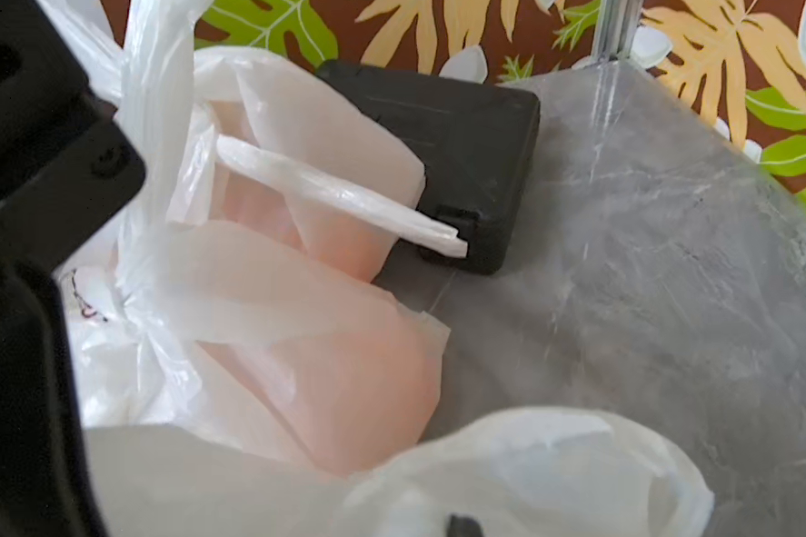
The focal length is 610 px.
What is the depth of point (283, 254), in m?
0.303
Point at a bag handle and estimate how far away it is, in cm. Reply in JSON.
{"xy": [284, 174], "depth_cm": 35.5}
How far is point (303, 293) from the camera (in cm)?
28.8
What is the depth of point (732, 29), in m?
0.648
